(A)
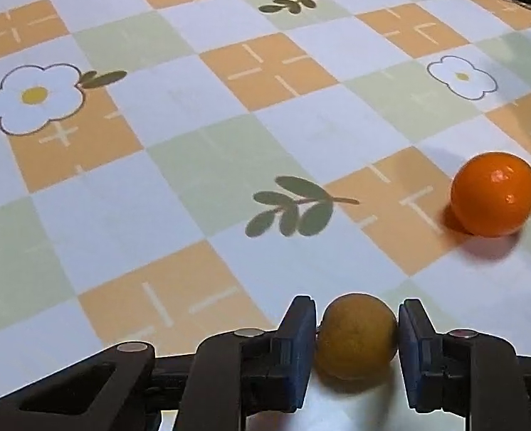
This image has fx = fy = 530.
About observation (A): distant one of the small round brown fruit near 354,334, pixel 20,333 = Pixel 20,333
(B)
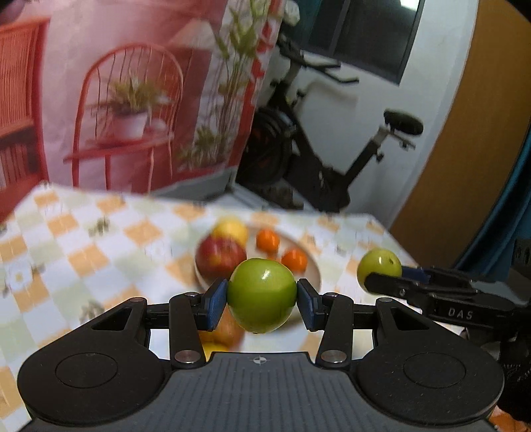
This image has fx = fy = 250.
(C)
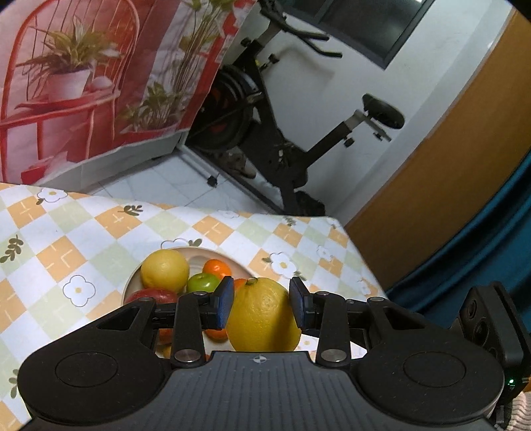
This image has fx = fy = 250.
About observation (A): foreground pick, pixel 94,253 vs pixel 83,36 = Pixel 94,253
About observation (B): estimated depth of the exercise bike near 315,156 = 45 inches
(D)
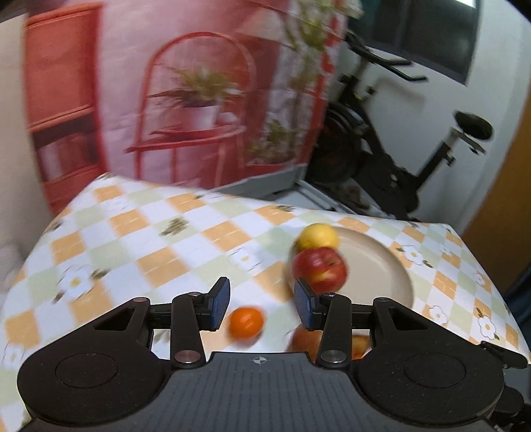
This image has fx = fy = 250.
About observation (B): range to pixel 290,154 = 52 inches
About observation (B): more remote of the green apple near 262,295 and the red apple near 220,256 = The red apple
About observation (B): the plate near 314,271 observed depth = 15 inches
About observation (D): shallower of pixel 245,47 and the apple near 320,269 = The apple near 320,269
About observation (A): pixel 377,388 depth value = 7 inches
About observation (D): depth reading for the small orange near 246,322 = 9 inches
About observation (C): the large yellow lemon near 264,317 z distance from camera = 5 inches
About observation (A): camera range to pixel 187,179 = 9 inches
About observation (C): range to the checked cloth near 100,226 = 11 inches
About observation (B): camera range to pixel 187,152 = 40 inches
